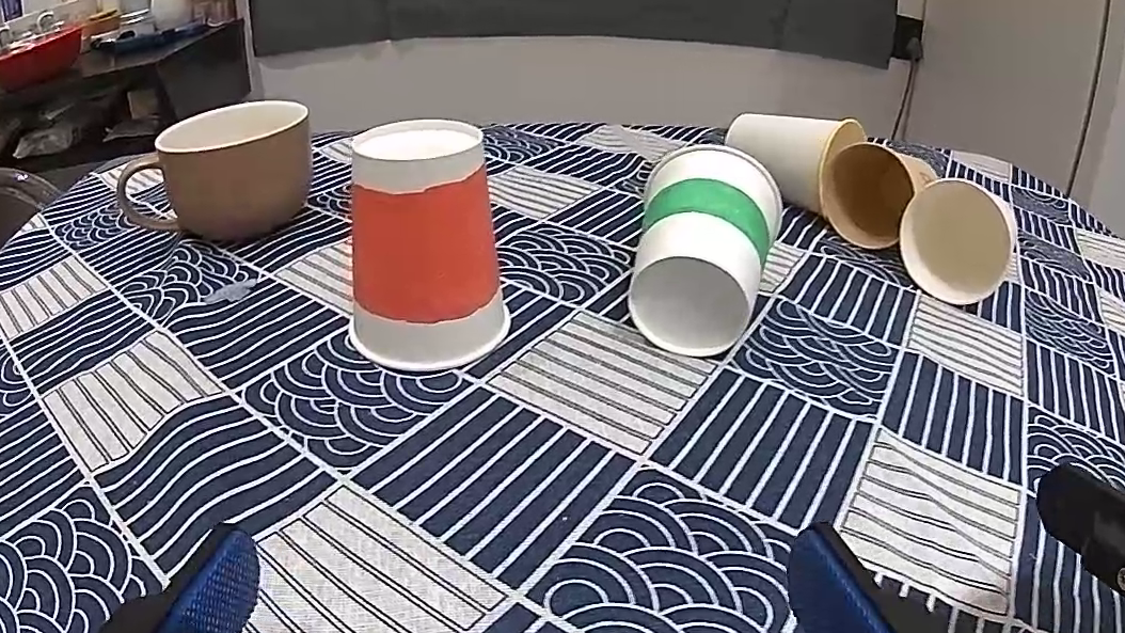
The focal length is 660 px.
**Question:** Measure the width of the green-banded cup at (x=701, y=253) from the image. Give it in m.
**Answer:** 0.056

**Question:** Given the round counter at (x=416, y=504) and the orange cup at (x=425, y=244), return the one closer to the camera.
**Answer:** round counter

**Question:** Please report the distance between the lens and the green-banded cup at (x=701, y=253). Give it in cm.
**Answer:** 25.8

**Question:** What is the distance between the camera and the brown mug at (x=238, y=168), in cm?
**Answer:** 34.0

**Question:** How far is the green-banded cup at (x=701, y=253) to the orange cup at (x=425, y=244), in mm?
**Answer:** 110

